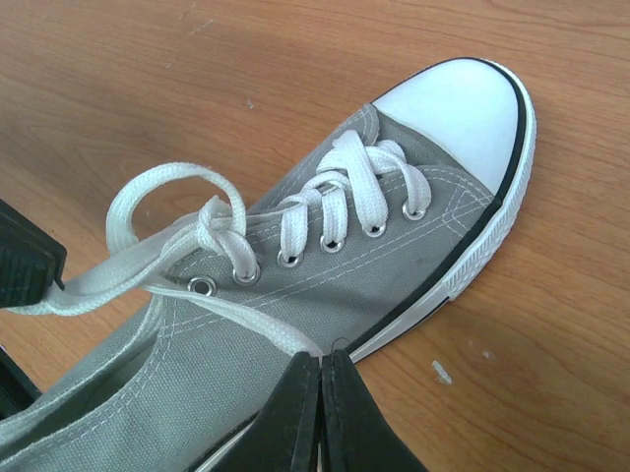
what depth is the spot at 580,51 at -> 7.9 inches
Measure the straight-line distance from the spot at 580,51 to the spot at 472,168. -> 4.7 inches
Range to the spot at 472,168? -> 5.8 inches
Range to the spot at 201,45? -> 11.3 inches
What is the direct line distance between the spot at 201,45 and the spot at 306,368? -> 11.1 inches
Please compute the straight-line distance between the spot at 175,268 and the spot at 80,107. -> 9.5 inches
